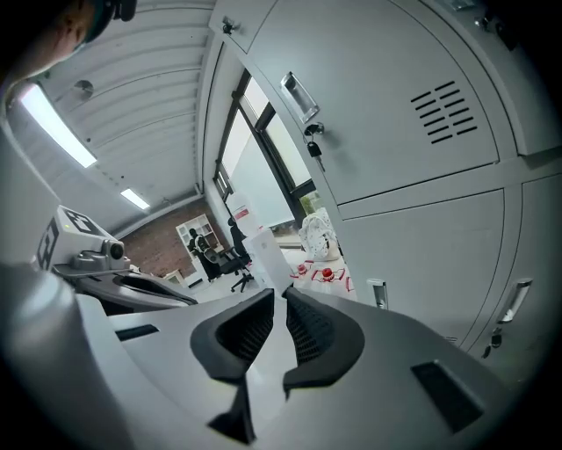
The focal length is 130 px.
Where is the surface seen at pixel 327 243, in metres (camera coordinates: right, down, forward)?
(0.429, 0.181, 1.100)

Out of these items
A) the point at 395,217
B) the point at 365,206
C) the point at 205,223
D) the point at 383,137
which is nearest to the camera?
the point at 383,137

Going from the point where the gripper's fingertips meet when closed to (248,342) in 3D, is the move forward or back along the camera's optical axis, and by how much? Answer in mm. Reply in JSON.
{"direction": "back", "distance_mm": 31}

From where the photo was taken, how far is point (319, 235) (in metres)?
1.151

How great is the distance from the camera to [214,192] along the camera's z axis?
3.425m

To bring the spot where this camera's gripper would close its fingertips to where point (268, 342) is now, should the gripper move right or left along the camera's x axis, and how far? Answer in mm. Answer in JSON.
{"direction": "left", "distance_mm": 79}

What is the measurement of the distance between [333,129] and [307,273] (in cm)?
96.4

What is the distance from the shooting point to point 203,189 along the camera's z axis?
3848 mm

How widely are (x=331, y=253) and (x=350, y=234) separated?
921mm

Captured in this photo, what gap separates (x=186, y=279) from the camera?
341.2cm

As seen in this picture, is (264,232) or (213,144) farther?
(213,144)

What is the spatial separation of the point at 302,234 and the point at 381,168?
1114mm

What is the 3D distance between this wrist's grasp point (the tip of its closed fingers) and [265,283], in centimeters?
168.3

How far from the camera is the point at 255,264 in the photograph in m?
1.556

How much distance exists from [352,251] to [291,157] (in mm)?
1238

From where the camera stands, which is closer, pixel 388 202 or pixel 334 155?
pixel 388 202

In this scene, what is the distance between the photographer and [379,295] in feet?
0.763

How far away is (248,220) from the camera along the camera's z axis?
1398 mm

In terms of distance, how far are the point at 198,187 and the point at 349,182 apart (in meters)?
4.551

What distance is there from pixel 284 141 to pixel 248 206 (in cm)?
77.8

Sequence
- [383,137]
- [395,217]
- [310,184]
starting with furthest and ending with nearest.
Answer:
[310,184] → [395,217] → [383,137]

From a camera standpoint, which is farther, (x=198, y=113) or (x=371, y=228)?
(x=198, y=113)

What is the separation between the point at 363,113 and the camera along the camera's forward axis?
0.133 metres

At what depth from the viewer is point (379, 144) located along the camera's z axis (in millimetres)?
139

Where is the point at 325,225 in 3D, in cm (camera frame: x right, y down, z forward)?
(43.3, 2.2, 115.8)

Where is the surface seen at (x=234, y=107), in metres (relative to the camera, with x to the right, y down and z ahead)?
(-0.622, -1.650, 1.488)

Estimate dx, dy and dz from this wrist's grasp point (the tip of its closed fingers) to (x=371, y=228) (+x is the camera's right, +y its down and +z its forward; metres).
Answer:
(0.171, -0.043, 0.096)
